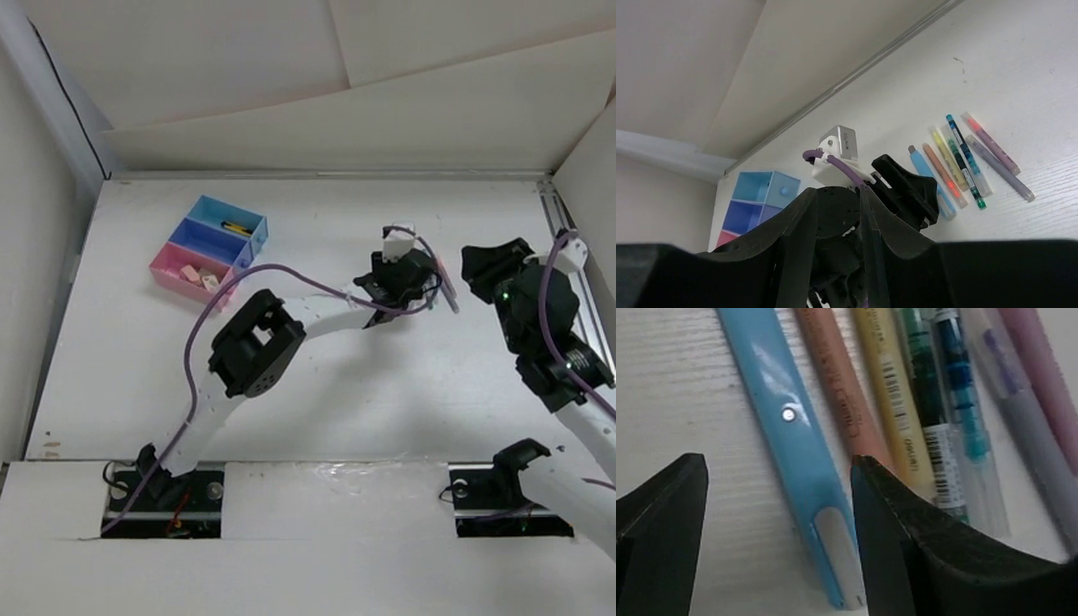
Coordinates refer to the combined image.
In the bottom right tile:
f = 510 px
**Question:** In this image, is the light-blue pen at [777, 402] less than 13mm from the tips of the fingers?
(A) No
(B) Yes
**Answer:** A

